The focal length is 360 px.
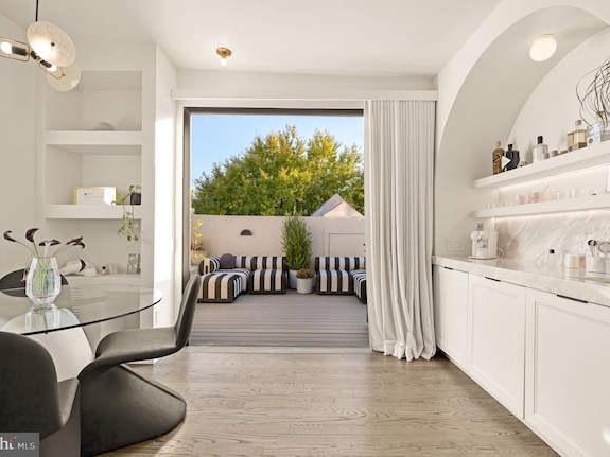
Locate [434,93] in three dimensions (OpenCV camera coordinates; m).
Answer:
(1.23, -1.28, 3.46)

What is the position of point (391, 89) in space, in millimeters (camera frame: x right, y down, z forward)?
(862, -1376, 3591)

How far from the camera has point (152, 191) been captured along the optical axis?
3092 millimetres

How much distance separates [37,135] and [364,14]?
2.88 metres

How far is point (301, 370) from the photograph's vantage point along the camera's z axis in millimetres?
3035

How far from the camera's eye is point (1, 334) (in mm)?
1184

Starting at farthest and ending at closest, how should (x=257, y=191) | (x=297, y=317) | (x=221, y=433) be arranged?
(x=257, y=191) → (x=297, y=317) → (x=221, y=433)

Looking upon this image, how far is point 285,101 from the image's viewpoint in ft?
11.5

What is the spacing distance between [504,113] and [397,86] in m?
1.02

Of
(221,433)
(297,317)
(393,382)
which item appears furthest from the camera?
(297,317)

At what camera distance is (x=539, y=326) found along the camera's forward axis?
6.59 feet

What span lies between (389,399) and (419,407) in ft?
0.67

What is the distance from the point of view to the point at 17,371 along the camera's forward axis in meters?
1.22

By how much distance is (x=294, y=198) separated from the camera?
31.7 ft

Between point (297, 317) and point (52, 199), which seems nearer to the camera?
point (52, 199)

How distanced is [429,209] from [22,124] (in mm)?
3624

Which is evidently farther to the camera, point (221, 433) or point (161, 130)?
point (161, 130)

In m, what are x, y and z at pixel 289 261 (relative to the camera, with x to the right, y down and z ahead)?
(-0.33, 0.68, 7.53)

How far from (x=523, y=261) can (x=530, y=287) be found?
1.01m

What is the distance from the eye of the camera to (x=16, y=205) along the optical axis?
2.94 metres

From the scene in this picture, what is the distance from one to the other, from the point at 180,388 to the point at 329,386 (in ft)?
3.61

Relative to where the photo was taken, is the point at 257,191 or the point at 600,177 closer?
the point at 600,177

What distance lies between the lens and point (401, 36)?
9.46ft
